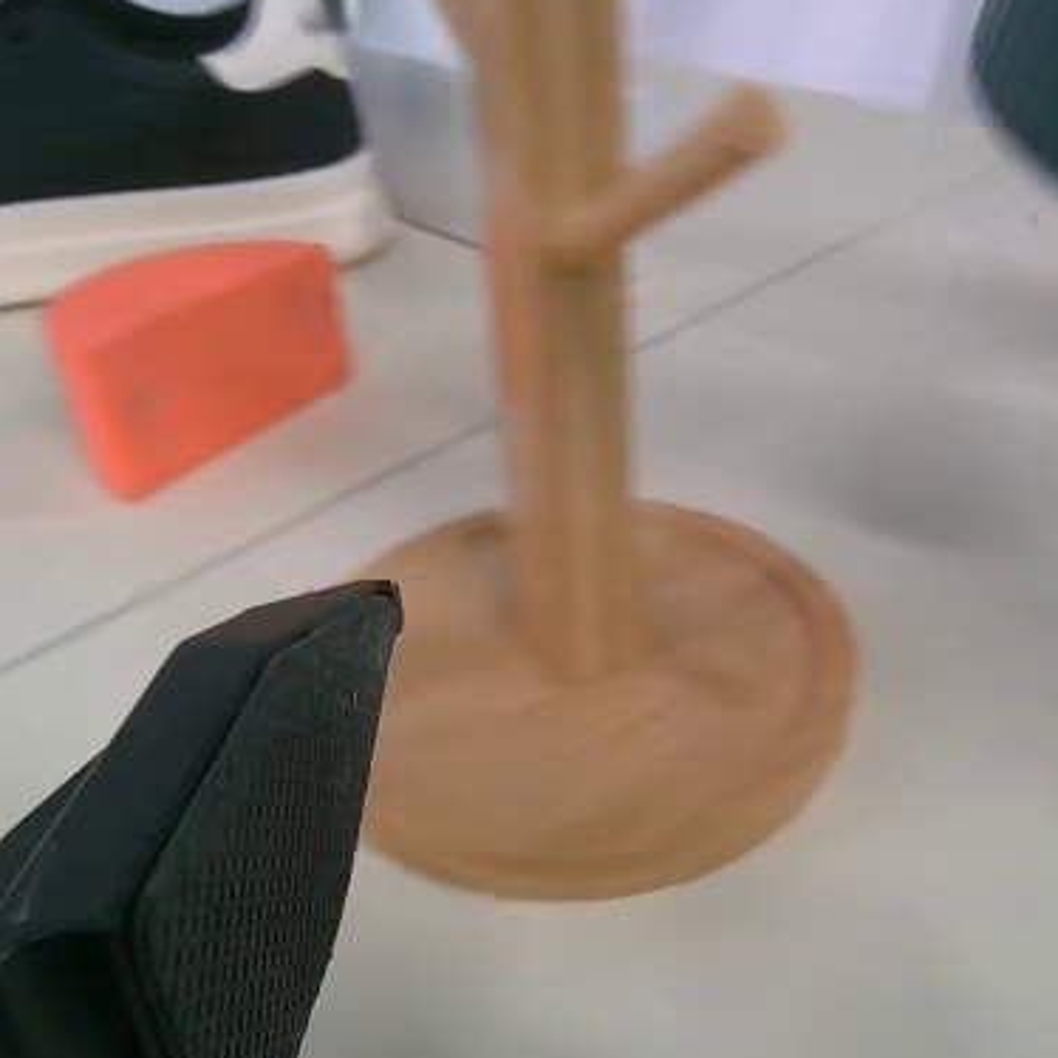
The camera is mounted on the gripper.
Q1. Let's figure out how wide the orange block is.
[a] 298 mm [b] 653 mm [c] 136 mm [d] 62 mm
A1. [d] 62 mm

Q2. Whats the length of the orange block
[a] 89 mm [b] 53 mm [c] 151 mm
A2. [a] 89 mm

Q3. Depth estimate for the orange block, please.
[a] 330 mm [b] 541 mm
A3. [a] 330 mm

